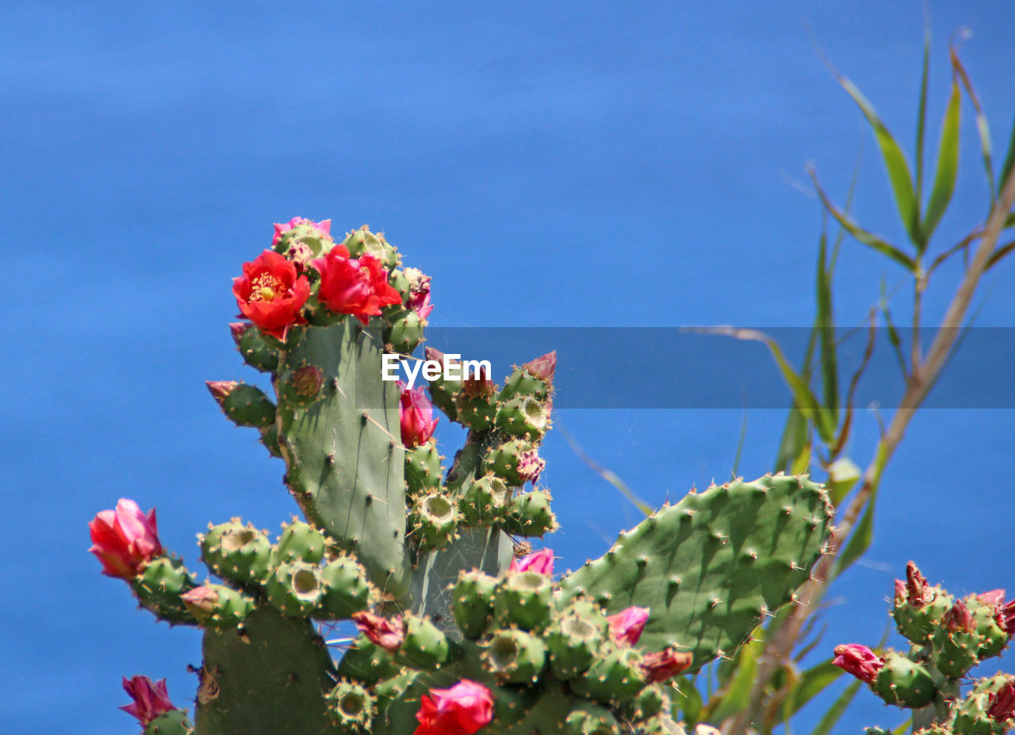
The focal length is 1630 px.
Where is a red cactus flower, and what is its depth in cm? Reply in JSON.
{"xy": [271, 294], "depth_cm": 91.6}
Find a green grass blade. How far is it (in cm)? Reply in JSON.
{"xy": [924, 101], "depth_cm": 145.6}
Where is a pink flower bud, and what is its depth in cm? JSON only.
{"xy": [124, 539], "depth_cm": 88.9}
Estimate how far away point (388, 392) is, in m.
1.00
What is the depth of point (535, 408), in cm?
106.4
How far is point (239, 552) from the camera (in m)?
0.87
